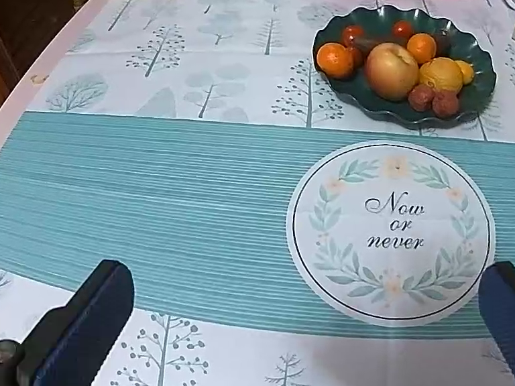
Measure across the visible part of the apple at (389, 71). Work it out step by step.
Actual size ≈ 6.1 cm
Edges: (368, 55), (412, 88)
Apparent size = sqrt((412 - 368)^2 + (88 - 55)^2) = 55 px
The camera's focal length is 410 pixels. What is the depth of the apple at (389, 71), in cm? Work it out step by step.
Distance = focal length * actual size / apparent size = 410 * 6.1 / 55 = 45.5 cm
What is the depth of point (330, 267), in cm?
35.1
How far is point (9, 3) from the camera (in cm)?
117.2
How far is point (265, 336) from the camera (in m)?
0.311
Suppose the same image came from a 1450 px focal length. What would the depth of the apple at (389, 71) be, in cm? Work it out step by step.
Distance = focal length * actual size / apparent size = 1450 * 6.1 / 55 = 160.8 cm
